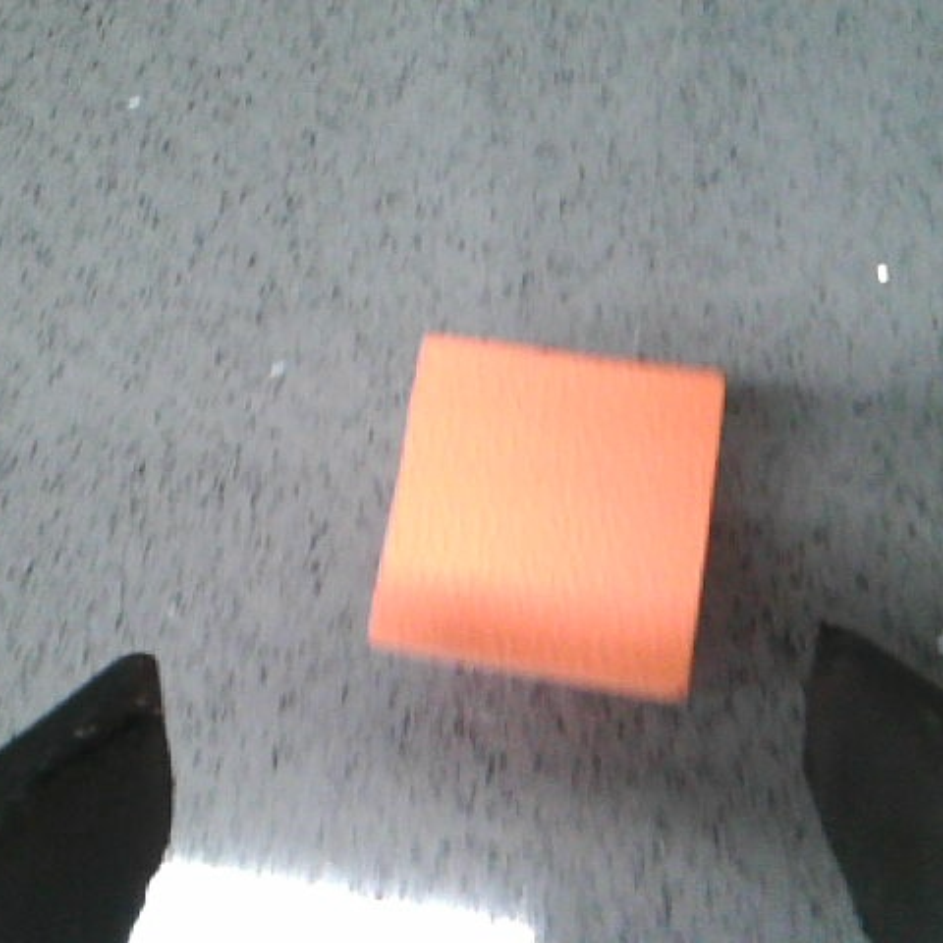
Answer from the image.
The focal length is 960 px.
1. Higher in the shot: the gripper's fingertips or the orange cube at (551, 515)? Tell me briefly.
The orange cube at (551, 515) is higher in the shot.
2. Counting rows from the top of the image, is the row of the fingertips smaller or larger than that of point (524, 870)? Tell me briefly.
The row number is smaller for the fingertips.
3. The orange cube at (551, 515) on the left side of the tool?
No.
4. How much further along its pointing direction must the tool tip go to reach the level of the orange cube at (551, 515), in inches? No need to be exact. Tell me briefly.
The approach-axis offset between the TCP and the orange cube at (551, 515) is 3 in.
